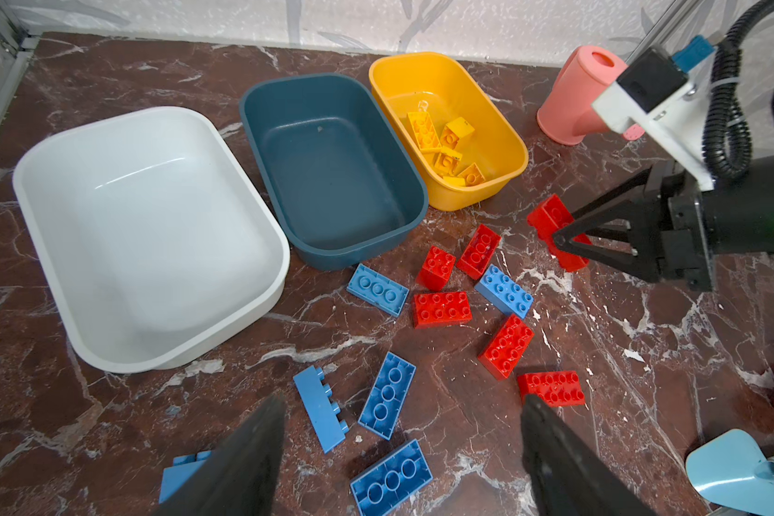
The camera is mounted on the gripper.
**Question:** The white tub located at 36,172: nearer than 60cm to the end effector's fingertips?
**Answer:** Yes.

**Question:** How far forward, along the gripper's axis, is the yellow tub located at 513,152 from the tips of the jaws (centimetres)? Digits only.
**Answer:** 38.8

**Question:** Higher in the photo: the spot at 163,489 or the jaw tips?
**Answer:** The jaw tips.

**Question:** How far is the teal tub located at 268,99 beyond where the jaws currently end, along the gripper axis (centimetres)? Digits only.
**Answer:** 36.9

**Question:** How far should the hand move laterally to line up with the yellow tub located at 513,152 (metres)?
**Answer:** 0.166 to the right

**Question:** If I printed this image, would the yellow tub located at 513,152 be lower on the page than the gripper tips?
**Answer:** No.

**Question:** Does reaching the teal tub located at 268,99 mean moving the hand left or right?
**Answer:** left

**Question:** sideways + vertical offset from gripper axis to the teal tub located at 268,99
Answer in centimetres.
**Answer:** 16.6 to the left and 5.6 up

